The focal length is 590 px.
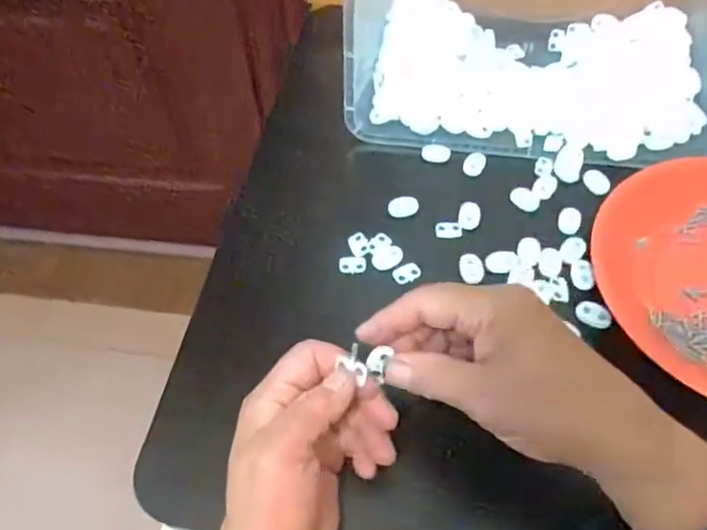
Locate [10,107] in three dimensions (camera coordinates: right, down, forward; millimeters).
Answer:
(-756, -347, 1290)

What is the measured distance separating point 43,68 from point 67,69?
5.1cm

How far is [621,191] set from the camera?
1.358ft

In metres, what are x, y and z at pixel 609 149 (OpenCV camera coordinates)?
(0.199, -0.090, 0.456)

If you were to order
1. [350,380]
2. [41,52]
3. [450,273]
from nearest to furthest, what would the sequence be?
[350,380] < [450,273] < [41,52]

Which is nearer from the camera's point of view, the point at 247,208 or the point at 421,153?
the point at 247,208

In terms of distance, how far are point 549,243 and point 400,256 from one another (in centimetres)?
10.7

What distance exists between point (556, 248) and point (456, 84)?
0.170m

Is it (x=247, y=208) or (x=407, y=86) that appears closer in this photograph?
(x=247, y=208)

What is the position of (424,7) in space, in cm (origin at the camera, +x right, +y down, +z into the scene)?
(6.2, -22.5, 51.2)

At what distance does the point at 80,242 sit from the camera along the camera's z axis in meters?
1.506

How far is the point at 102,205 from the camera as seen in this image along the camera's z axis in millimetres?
1533

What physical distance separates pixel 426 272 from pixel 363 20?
23.5 cm

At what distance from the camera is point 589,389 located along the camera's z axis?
274mm

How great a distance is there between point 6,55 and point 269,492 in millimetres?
1315

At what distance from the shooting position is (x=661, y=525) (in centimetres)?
25.1

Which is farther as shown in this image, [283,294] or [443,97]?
[443,97]

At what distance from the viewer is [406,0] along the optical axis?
20.10 inches

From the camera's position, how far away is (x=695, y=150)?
456 millimetres

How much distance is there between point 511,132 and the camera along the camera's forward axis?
0.470 meters

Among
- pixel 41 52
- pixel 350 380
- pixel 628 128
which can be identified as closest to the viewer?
pixel 350 380

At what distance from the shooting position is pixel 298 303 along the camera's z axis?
0.413m

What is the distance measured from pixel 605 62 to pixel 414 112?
0.587ft
